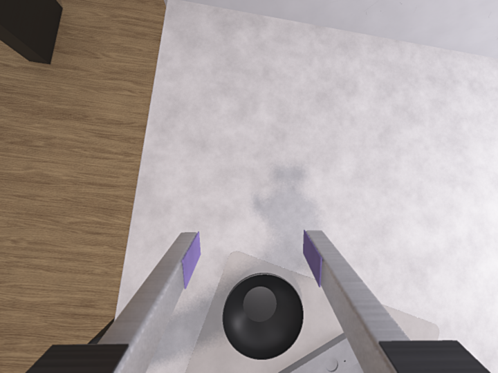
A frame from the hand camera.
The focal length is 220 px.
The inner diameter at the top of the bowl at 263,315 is 15.1 cm.
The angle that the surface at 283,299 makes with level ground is 37°.
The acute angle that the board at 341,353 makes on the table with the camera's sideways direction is 26°.
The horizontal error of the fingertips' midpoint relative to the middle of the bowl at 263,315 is 18.8 cm.
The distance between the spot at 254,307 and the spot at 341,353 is 20.1 cm.
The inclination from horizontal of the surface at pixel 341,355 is 0°.
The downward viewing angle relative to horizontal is 82°.
